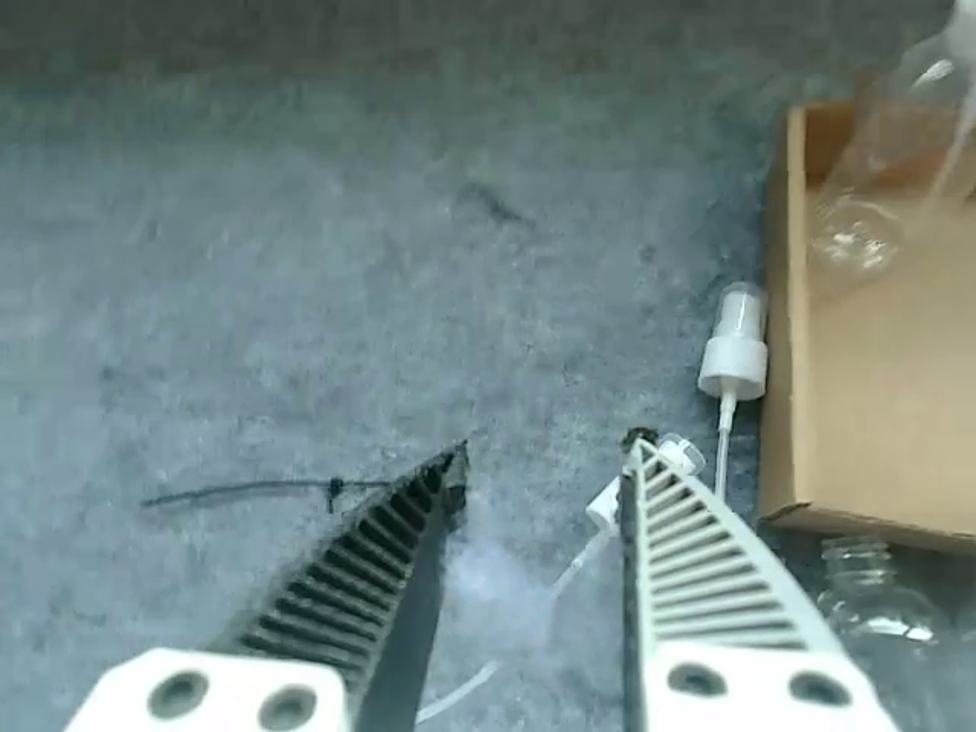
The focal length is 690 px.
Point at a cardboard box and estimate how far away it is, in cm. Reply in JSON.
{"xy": [870, 410], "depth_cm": 24.7}
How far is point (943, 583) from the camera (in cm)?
22.7
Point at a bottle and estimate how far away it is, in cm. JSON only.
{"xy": [889, 626], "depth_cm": 20.4}
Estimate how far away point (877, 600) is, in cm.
20.2
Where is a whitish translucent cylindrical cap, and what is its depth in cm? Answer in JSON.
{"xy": [740, 319], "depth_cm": 25.0}
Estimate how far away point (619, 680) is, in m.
0.226
